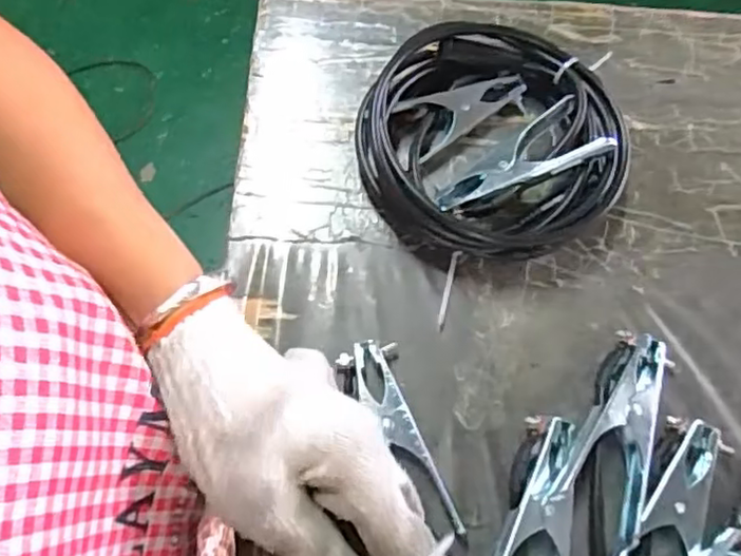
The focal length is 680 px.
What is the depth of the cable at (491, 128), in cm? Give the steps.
Opposite edges: (355, 142), (628, 142)
True size ≈ 21.5 cm
Apparent size = 628 − 355 = 273 px
Depth = focal length × true size ÷ apparent size = 680 × 21.5 ÷ 273 = 53.6 cm
